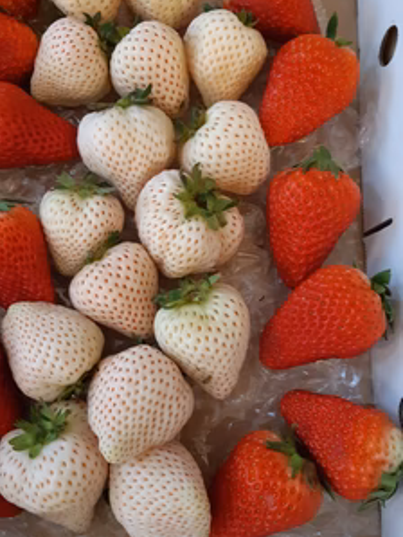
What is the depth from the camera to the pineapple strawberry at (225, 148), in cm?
27.1
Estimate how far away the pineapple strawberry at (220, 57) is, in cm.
27.6
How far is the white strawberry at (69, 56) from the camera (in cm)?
28.4
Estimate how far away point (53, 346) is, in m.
0.227
